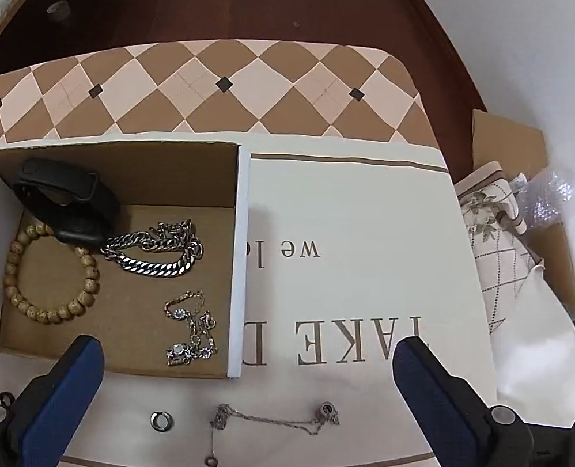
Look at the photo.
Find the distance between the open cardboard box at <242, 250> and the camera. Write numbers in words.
one hundred sixty-three millimetres
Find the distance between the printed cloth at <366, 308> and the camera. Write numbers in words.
two hundred thirty-five millimetres
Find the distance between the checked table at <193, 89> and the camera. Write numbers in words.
two hundred eighty-seven millimetres
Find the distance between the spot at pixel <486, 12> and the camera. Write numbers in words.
seven hundred ninety-four millimetres
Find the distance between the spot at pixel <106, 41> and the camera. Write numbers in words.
nine hundred eighteen millimetres
